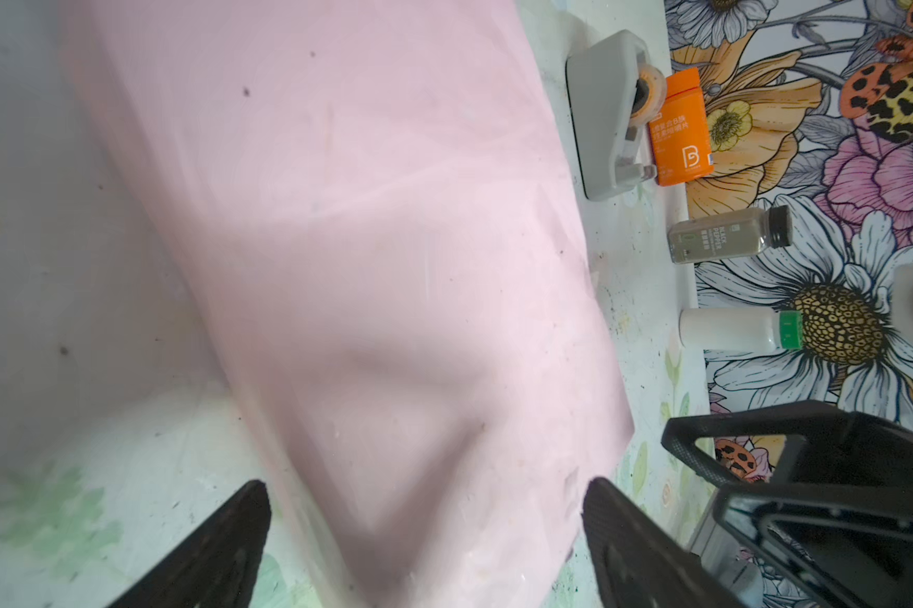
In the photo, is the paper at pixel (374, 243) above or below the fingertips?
above
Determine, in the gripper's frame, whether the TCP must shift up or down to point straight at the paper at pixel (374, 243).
up
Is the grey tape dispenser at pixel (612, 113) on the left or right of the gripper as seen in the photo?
right
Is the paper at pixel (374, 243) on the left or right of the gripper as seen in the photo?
left
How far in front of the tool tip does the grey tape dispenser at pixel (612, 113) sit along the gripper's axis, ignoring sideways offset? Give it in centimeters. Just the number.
26.0
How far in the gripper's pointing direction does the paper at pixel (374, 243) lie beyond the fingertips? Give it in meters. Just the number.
0.026
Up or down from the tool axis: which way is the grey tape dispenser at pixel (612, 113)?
up
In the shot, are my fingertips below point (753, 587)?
no
